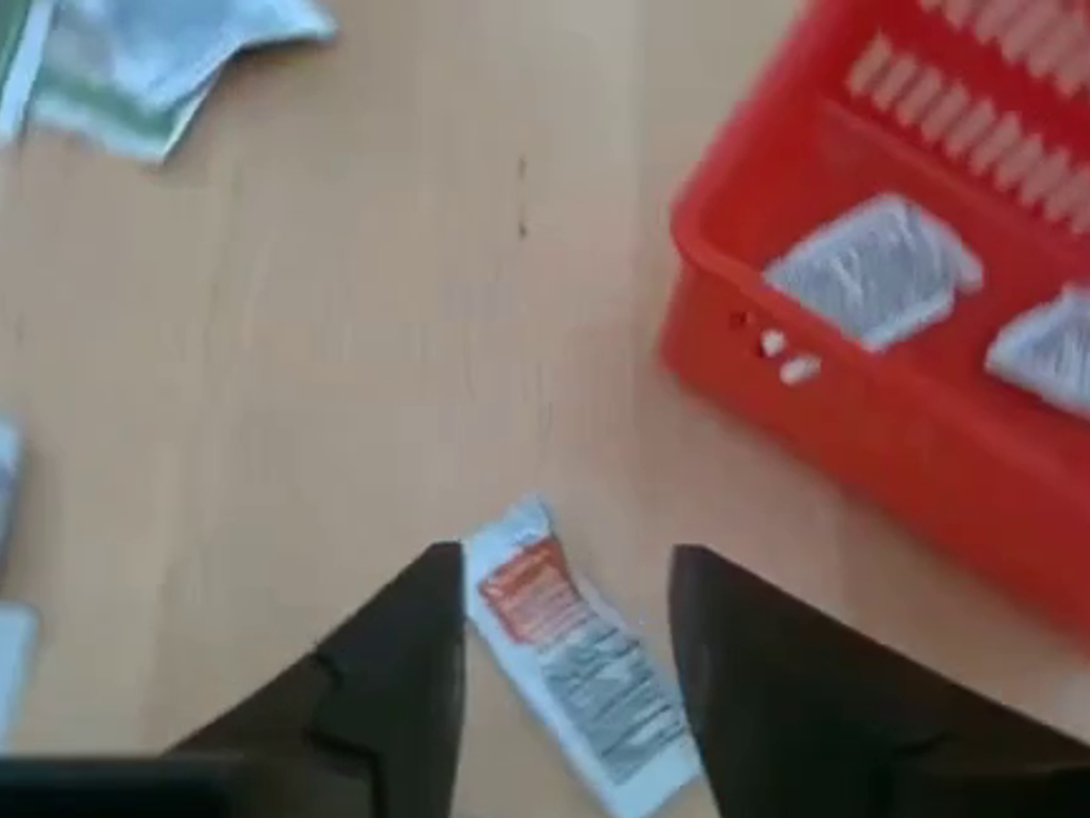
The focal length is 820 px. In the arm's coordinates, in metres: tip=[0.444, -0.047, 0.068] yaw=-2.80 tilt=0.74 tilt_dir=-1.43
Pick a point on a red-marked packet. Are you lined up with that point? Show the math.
Red-marked packet: at (582, 668)
Where the gripper would land if it went straight down: (478, 655)
Error right in the picture: about 0.021 m
Error up in the picture: about -0.002 m
Picture right, in the arm's axes = (cos(yaw), sin(yaw)) = (cos(-2.80), sin(-2.80)) = (-0.942, -0.335)
Picture up, in the arm's axes = (-sin(yaw), cos(yaw)) = (0.335, -0.942)
Move = error right * picture right + error up * picture up = 0.021 * (-0.942, -0.335) + (-0.002) * (0.335, -0.942) = (-0.020, -0.005) m
Goal = tip + move = (0.444, -0.047) + (-0.020, -0.005) = (0.424, -0.052) m
Length of the move = sqrt((-0.020)^2 + (-0.005)^2) = 0.021 m
Lined up (within 0.02 m)? 0.021 >= 0.02, so no
